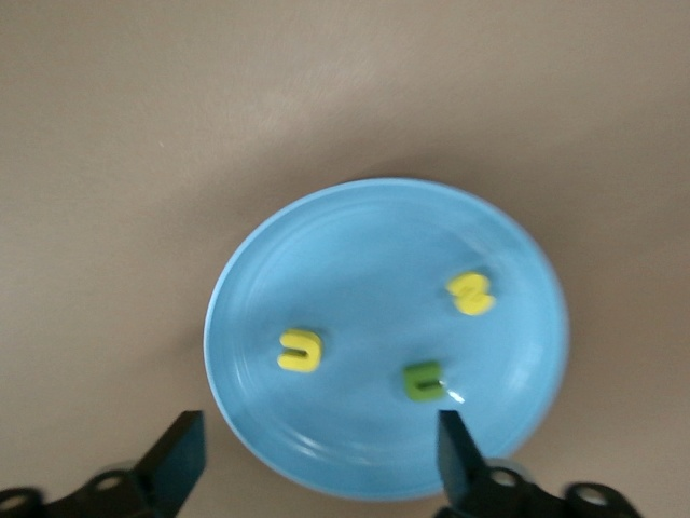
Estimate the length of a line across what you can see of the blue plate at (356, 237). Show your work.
Actual size ≈ 19.6 cm
Opposite edges: (227, 421), (542, 254)
Size in the image = √((542 - 227)² + (421 - 254)²) = 357 px
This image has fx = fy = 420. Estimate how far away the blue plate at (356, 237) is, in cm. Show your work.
Depth = focal length × actual size / size in the image = 420 × 19.6 / 357 = 23.1 cm
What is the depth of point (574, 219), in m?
0.24
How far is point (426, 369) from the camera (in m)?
0.25
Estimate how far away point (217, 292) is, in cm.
21.6
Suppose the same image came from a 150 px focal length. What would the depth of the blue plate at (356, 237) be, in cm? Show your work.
Depth = focal length × actual size / size in the image = 150 × 19.6 / 357 = 8.2 cm
